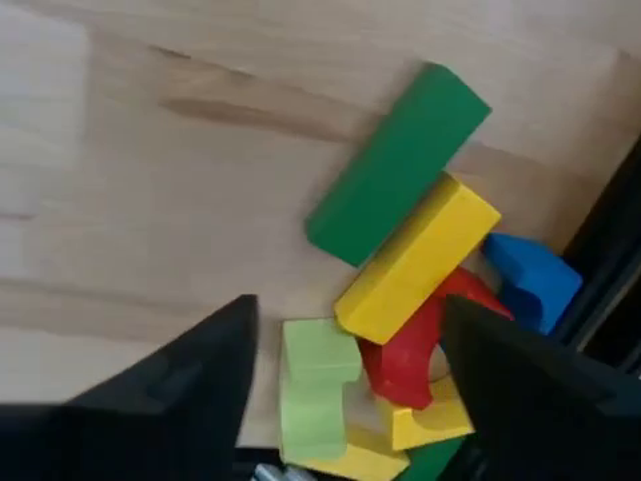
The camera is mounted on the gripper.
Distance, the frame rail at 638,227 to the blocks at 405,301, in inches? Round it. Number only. 4
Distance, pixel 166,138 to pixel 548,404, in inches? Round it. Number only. 5
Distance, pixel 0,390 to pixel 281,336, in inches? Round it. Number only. 5
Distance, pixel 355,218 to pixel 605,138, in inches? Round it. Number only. 4
